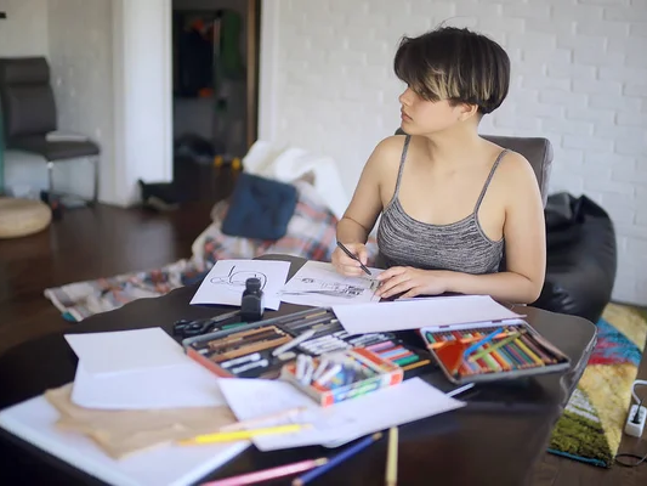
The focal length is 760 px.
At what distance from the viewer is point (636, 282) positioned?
3623 millimetres

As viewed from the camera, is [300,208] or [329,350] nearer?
[329,350]

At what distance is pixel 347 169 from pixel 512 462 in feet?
11.3

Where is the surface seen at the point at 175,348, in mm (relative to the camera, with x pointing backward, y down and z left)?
(-1201, 165, 233)

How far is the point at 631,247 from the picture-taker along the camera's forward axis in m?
3.60

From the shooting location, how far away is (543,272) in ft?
5.49

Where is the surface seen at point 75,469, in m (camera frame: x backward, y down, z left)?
(-0.90, 0.27, 0.29)

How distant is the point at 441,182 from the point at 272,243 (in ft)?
6.39

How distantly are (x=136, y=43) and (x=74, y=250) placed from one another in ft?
4.67

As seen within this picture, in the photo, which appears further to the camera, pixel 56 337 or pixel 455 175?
pixel 455 175

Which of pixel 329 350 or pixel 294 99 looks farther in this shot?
pixel 294 99

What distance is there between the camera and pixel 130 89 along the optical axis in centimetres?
471

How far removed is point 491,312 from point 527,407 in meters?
0.32

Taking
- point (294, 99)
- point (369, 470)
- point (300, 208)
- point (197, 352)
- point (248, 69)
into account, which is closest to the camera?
point (369, 470)

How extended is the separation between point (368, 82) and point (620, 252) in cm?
157

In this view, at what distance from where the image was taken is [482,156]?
5.73ft

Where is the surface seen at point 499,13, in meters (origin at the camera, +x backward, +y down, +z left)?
(-3.71, -1.11, -0.86)

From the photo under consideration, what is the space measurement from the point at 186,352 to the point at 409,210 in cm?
75

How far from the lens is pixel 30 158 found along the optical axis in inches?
197

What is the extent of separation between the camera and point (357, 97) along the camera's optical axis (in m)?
4.20

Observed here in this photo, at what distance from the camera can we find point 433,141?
5.74ft

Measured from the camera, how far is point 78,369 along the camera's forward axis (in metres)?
1.10

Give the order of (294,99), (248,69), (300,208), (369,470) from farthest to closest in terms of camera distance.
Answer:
1. (248,69)
2. (294,99)
3. (300,208)
4. (369,470)
